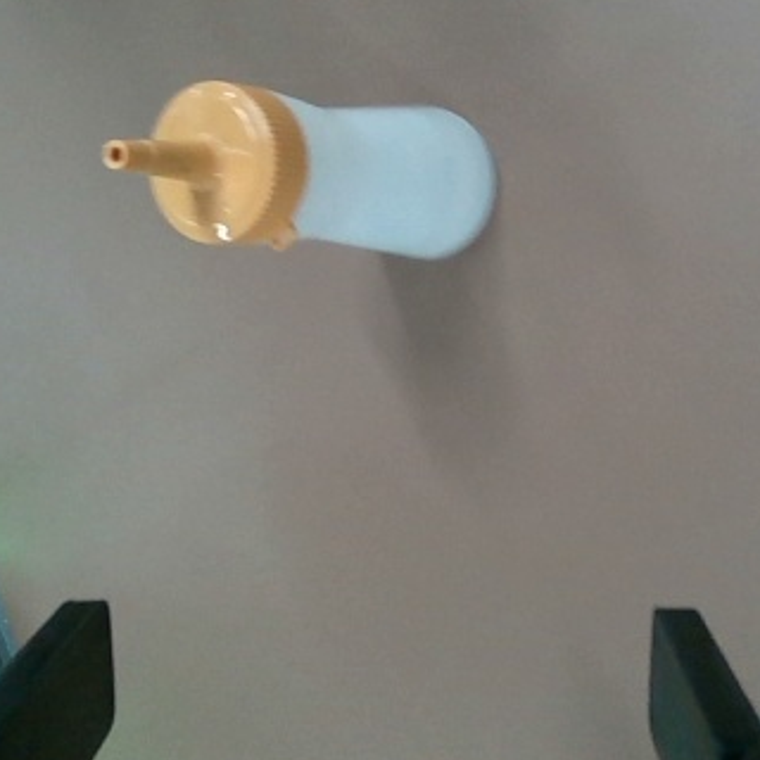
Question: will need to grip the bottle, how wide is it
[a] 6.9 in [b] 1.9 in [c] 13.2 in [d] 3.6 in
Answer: b

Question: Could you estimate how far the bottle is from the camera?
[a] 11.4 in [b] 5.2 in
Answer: a

